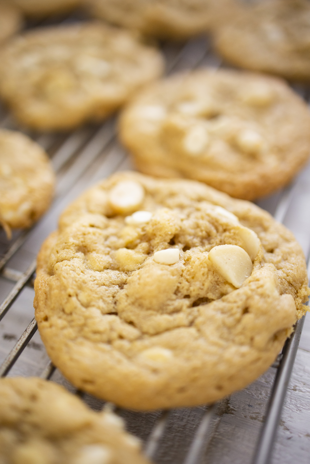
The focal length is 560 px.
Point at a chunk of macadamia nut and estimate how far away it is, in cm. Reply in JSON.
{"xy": [231, 263], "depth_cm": 16.2}
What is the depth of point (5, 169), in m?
0.204
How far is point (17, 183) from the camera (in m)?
0.203
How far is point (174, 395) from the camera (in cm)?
14.7
